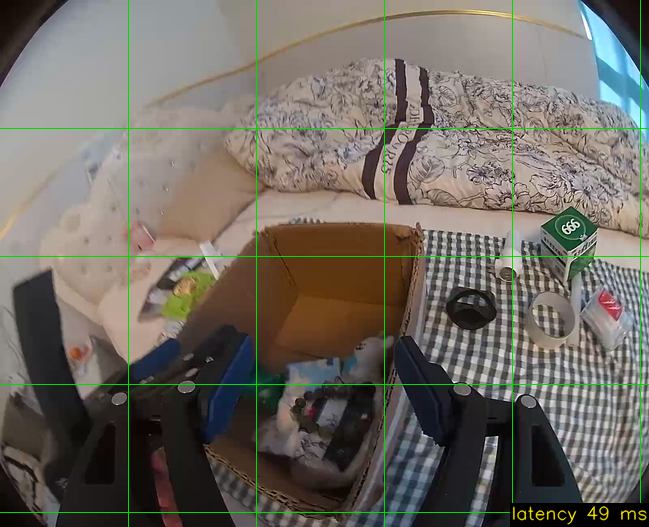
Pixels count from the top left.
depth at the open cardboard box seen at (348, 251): 0.32 m
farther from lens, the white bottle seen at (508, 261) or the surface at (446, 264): The surface at (446, 264)
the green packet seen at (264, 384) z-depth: 0.29 m
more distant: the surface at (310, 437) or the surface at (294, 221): The surface at (294, 221)
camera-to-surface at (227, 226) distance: 0.75 m
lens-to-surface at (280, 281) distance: 0.38 m
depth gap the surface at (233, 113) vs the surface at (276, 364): 0.84 m
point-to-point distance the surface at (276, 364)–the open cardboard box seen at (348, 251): 0.19 m
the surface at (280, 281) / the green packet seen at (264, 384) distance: 0.16 m
